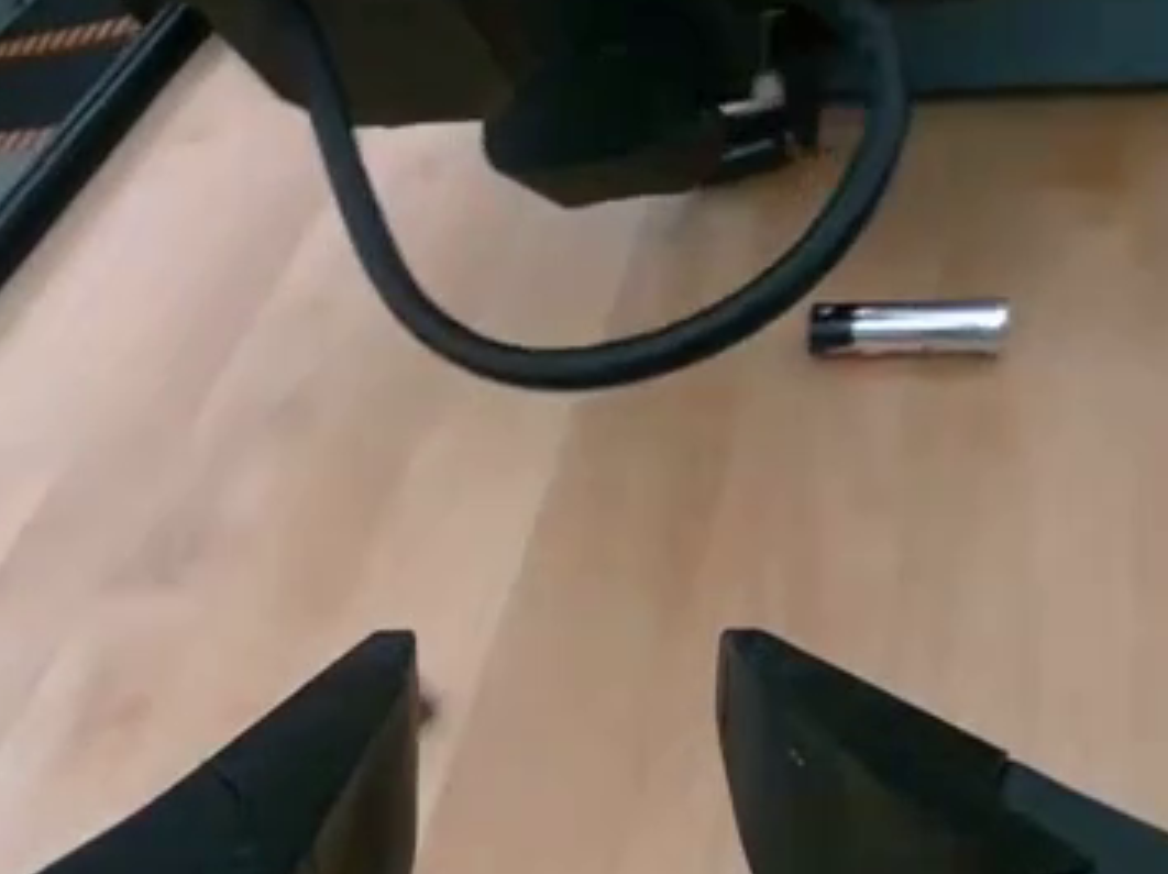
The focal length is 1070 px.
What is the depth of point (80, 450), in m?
0.385
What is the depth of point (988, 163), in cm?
31.8
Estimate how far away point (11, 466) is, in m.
0.394
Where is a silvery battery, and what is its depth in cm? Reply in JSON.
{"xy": [912, 324], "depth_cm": 27.6}
